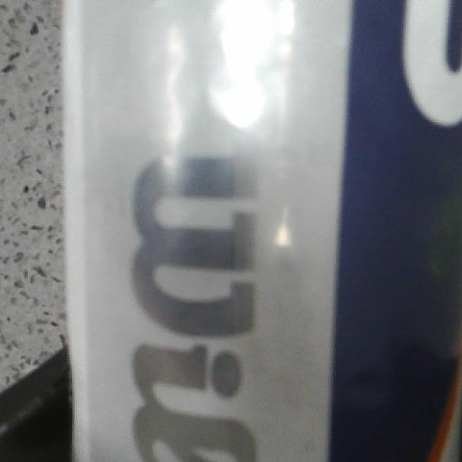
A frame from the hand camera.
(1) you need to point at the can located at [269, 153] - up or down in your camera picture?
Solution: up
